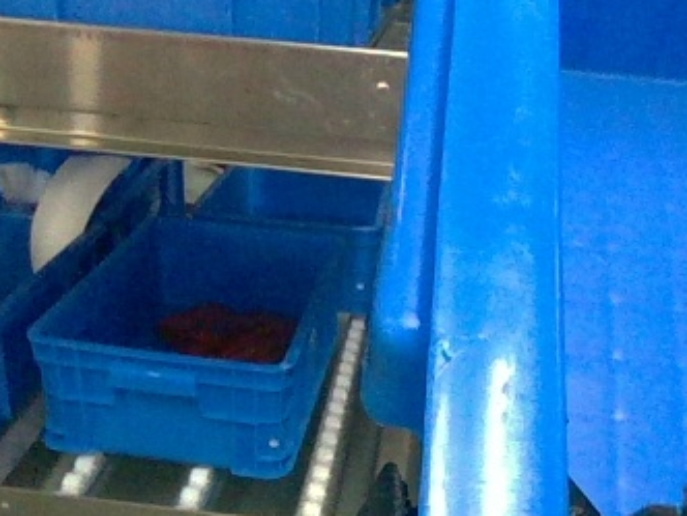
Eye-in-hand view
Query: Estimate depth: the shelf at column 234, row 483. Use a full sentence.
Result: Seen from the camera, the shelf at column 234, row 483 lies at a depth of 104.2 cm.
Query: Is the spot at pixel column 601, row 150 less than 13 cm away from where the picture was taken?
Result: No.
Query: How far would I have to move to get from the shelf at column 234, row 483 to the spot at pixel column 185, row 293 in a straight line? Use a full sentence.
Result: The 3D distance between the shelf at column 234, row 483 and the spot at pixel column 185, row 293 comes to 40.6 cm.
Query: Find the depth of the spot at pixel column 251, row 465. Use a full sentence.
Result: The camera is separated from the spot at pixel column 251, row 465 by 101.2 cm.
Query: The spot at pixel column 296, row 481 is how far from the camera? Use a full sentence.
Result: The camera is separated from the spot at pixel column 296, row 481 by 106.3 cm.
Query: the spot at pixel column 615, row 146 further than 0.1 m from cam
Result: Yes.
